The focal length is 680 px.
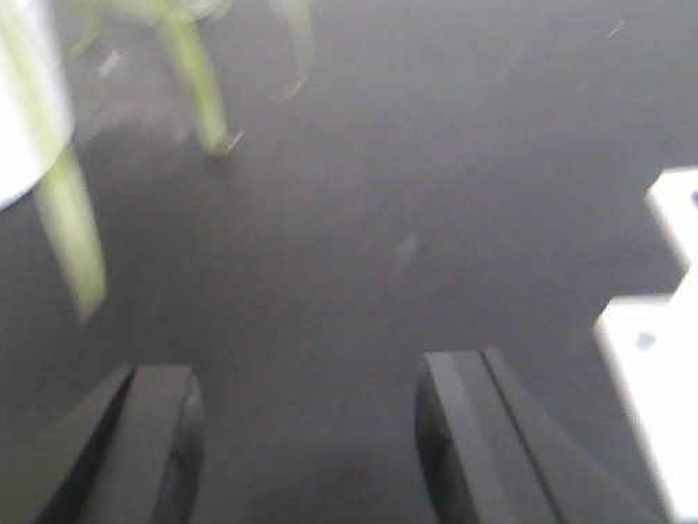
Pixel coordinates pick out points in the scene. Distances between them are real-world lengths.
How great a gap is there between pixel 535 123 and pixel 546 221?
97 millimetres

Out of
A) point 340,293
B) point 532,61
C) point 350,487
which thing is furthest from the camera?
point 532,61

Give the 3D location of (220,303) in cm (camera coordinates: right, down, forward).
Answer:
(-7.0, 2.3, 37.0)

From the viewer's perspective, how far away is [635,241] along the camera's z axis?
39.8 cm

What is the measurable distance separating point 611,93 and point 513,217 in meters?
0.153

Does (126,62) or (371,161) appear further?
(126,62)

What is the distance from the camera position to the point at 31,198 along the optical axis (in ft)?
1.399

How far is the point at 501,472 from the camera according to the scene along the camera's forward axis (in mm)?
90

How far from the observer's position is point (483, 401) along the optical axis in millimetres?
104

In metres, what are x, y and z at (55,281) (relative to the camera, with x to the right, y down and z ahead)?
(-0.166, 0.011, 0.380)

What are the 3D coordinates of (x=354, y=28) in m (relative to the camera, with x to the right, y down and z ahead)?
(0.005, -0.196, 0.565)

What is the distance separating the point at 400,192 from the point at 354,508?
20.0cm

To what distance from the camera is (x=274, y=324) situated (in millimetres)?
361

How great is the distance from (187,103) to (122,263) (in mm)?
159

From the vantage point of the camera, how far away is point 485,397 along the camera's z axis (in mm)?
104

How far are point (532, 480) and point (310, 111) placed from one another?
42.6 cm

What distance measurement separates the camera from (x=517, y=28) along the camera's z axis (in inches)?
22.00

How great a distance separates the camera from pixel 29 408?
327 millimetres

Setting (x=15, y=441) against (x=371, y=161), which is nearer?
(x=15, y=441)

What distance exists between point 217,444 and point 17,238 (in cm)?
19.2

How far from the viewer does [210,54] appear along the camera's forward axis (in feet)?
1.771

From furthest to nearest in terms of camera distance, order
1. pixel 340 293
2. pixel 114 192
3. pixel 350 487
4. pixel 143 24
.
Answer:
pixel 143 24 → pixel 114 192 → pixel 340 293 → pixel 350 487

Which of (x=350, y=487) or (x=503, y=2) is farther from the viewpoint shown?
(x=503, y=2)
